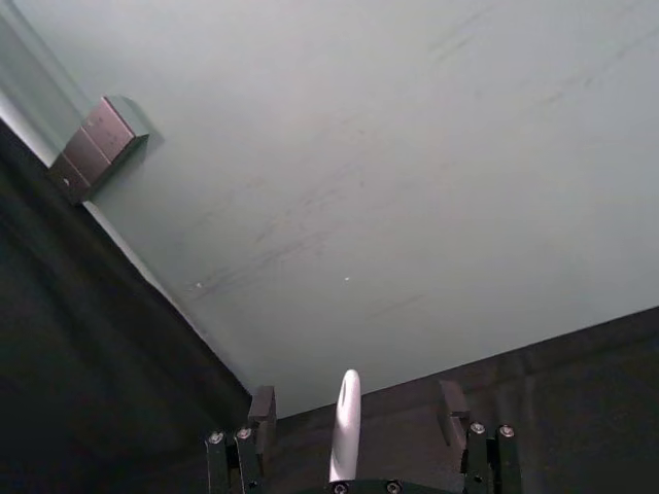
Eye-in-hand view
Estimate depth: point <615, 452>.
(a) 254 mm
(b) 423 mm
(a) 254 mm
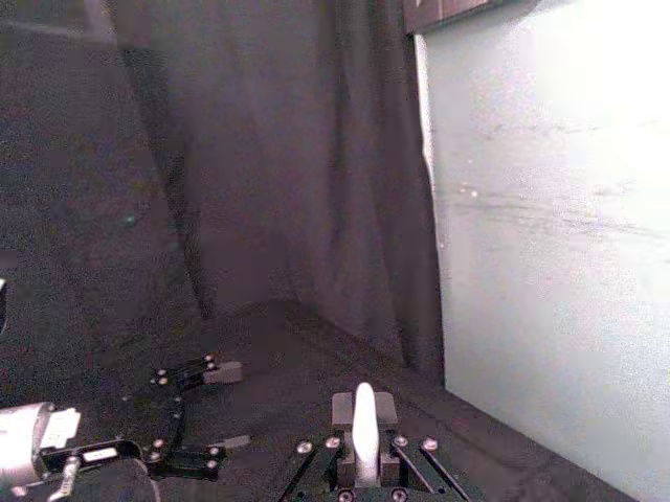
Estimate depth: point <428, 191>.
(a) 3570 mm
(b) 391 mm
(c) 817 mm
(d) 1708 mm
(c) 817 mm
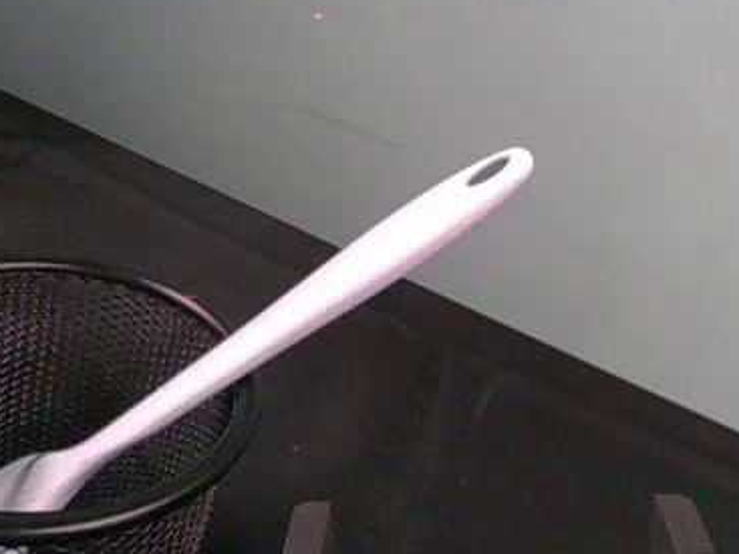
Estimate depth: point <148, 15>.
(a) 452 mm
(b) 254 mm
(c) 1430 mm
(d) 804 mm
(d) 804 mm
